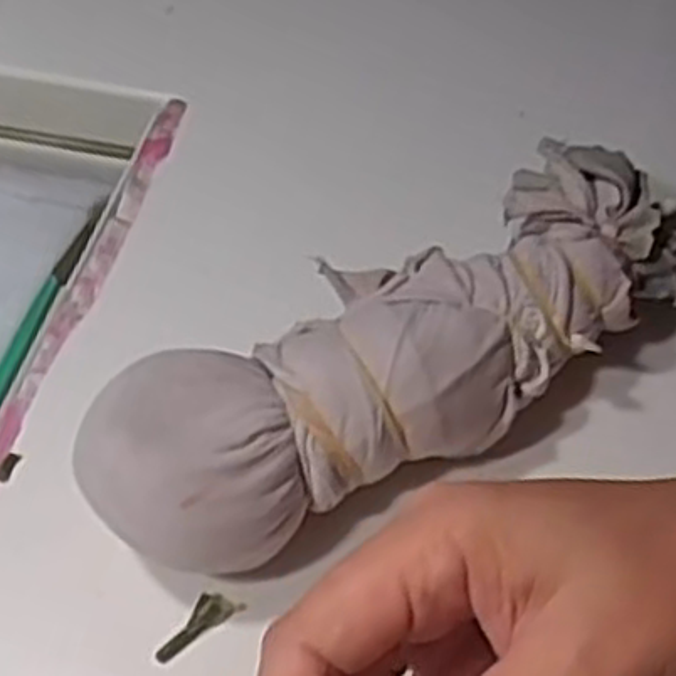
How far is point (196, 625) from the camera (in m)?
0.322
